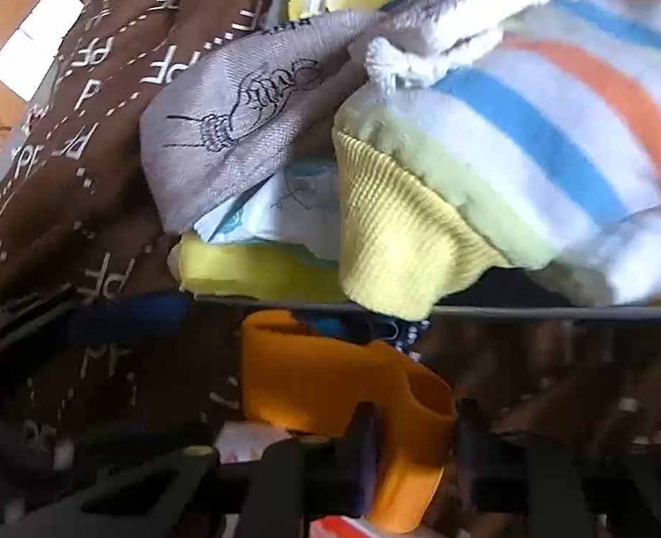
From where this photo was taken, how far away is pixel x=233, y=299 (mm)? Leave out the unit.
231
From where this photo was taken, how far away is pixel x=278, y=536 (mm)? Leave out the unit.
63
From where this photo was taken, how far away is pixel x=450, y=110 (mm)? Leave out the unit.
133
